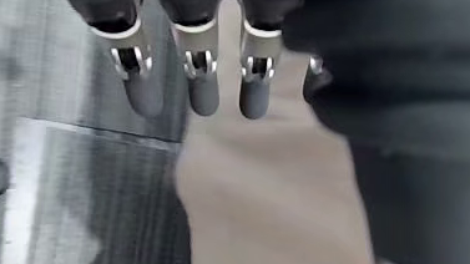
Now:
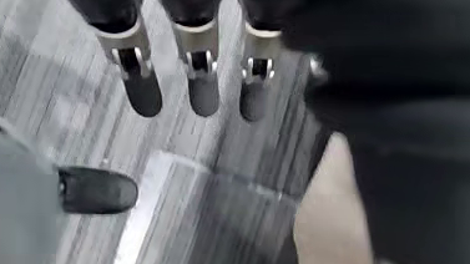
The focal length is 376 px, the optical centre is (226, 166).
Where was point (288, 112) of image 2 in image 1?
[169, 57]
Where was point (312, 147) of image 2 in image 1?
hidden
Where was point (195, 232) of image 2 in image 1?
[89, 198]
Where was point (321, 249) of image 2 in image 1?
[202, 201]
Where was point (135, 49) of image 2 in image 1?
on the gripper
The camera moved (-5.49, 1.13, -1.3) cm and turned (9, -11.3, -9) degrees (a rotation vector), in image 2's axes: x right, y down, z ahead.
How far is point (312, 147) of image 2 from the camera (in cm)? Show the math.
Match in image 1: hidden, so can't triangulate
Depth ≈ 65.1 cm
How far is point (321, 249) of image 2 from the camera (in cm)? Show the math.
Match in image 1: (202, 201)
Lens distortion: small
With the camera's turn undone = (202, 201) rotated by (-9, 11.3, 9) degrees = (267, 264)
Shift in x = 267 − 321 = -54 px
Pixels from centre = 267 − 226 = 41 px
Depth = (focal length × move right − pixels from centre × move ahead) ÷ shift = (376 × (-5.49) − 41 × (-1.3)) ÷ (-54) = (-2064.24 − (-53.3)) ÷ (-54) = -2010.94 ÷ (-54) = 37.2 cm
